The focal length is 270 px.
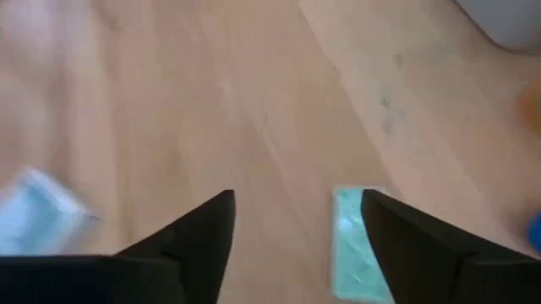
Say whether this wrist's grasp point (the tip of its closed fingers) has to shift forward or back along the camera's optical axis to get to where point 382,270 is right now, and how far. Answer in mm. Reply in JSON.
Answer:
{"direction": "back", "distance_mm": 19}

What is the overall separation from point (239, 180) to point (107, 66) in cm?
18.3

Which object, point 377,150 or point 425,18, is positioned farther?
point 425,18

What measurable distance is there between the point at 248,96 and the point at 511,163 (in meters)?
0.191

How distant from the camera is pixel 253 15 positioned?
10.21 inches

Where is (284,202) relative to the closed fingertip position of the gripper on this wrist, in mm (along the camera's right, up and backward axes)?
(-2, -15, -80)

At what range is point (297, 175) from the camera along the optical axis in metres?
0.195

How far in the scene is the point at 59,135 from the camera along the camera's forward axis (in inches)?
9.47

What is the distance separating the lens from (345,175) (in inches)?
7.46

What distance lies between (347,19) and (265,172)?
6.14 inches

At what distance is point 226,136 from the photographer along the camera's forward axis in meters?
0.215

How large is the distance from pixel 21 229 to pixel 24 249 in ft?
0.052

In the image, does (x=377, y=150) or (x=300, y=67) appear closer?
(x=377, y=150)

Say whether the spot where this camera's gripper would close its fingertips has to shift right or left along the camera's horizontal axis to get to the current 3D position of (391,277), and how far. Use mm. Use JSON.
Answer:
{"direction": "right", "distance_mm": 27}

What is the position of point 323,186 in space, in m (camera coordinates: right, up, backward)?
(0.036, -0.023, -0.189)

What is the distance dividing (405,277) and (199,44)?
250 millimetres

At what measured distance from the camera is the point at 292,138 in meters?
0.206

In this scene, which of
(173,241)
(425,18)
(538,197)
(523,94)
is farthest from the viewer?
(425,18)

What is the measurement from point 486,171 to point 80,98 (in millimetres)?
335

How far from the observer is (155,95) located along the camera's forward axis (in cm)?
24.1

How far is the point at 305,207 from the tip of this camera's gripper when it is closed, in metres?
0.079

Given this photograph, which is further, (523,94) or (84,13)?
(84,13)

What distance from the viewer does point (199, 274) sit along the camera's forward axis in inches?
2.70

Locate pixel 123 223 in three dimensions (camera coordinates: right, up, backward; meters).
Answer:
(-0.110, -0.052, -0.201)

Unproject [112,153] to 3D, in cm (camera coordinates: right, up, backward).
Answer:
(-13.3, 0.0, -22.5)

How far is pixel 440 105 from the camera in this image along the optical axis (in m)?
0.198

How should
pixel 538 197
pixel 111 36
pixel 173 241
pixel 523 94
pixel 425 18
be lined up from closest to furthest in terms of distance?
pixel 173 241
pixel 538 197
pixel 523 94
pixel 425 18
pixel 111 36
